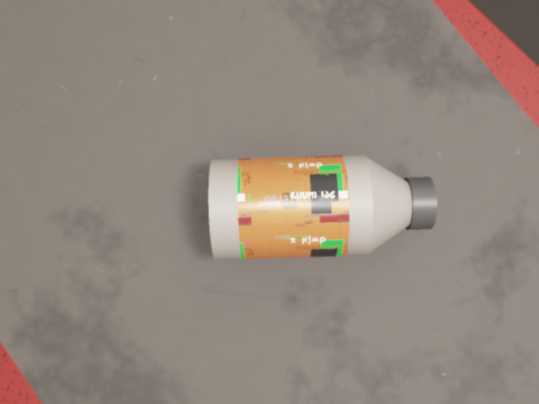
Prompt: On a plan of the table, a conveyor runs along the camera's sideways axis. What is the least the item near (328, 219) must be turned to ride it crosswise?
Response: 89 degrees.

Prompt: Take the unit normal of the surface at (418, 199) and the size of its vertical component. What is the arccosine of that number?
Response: 3 degrees.

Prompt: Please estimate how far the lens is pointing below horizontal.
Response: 84 degrees.

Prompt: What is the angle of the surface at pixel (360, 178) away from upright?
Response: 66 degrees.

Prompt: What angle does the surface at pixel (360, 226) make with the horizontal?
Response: 29 degrees.

